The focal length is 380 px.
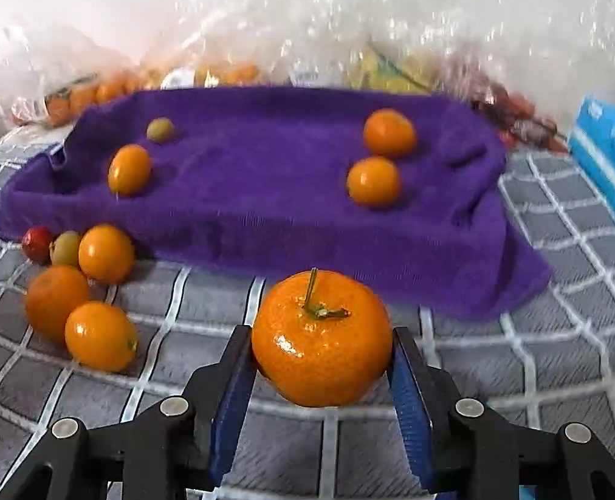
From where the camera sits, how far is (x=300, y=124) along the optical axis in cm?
33.2

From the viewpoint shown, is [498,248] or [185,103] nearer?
[498,248]

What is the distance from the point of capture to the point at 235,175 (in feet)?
0.892

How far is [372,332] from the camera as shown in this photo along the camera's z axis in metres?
0.104

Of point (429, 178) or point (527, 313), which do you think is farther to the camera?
point (429, 178)

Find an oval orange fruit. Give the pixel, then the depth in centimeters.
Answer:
(128, 169), 24.5 centimeters

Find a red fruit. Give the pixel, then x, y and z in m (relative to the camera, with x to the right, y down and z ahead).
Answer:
(37,242), at (-0.176, -0.004, 0.199)

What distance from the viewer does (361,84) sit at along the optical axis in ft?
1.141

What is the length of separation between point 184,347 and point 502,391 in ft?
0.469

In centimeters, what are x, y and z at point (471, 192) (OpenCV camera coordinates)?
(9.3, -3.2, 19.8)

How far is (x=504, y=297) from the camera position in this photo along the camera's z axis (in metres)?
0.170

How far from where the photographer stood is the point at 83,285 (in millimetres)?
167

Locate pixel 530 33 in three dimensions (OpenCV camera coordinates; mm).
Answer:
(286, -279, 361)

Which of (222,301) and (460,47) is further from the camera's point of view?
(460,47)

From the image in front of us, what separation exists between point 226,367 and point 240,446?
6.0 cm

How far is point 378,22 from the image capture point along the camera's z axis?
1.094 ft

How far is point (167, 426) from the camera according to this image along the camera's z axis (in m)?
0.068

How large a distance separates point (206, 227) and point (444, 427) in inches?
5.90

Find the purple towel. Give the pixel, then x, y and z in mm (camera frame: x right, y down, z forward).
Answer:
(254,192), at (-36, -39, 253)

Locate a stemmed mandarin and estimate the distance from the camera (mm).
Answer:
[322, 338], 100 mm

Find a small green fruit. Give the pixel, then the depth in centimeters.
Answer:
(160, 129), 31.0 centimeters

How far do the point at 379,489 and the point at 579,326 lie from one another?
129mm
